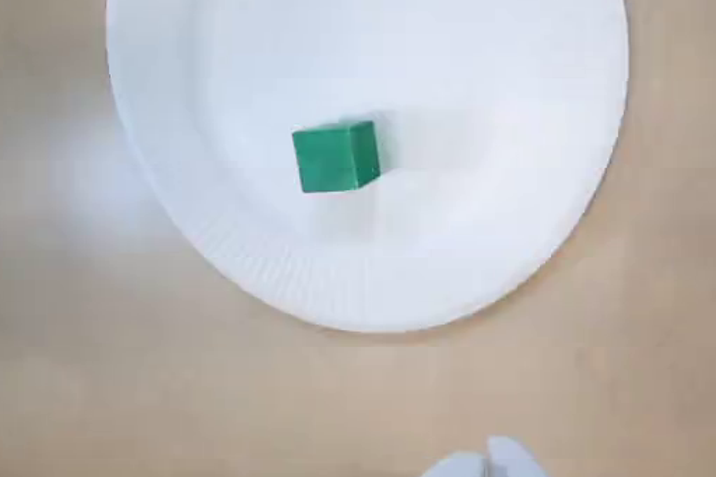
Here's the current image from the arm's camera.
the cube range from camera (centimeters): 17.4
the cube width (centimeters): 3.0
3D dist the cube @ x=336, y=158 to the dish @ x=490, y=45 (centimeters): 6.4
